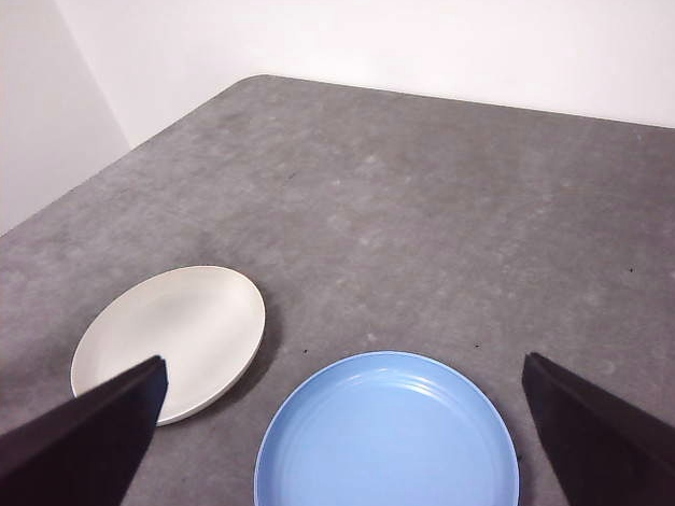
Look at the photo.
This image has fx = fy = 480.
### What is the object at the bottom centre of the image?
It is a round blue plate with a raised rim.

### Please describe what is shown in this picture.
The picture shows an off-white shallow dish and a blue plate on a mottled grey surface in front of white walls, with the dark fingers of a gripper visible at the lower left and right edges.

### I'd like to know the distance between the white plate @ (176, 336) and the surface at (613, 398).
around 19.2 inches

### How far is the blue plate @ (389, 438) to the surface at (627, 373)?
around 8.3 inches

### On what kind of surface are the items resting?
They are resting on a flat, mottled grey surface.

### Which is nearer in depth, the blue plate @ (389, 438) or the white plate @ (176, 336)?
the blue plate

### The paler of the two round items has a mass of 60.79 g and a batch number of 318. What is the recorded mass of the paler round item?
60.79 g

